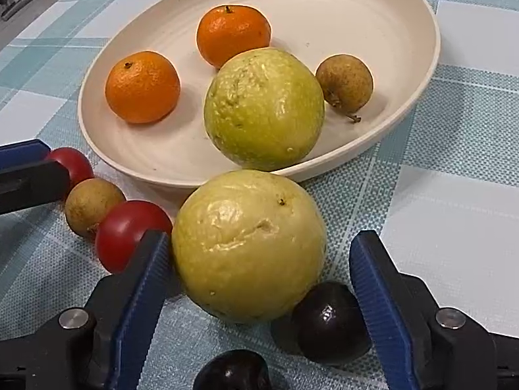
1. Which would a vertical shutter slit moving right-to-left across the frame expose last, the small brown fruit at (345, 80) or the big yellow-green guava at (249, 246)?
The big yellow-green guava.
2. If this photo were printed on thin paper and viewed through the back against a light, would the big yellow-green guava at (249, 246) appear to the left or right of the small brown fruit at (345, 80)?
Right.
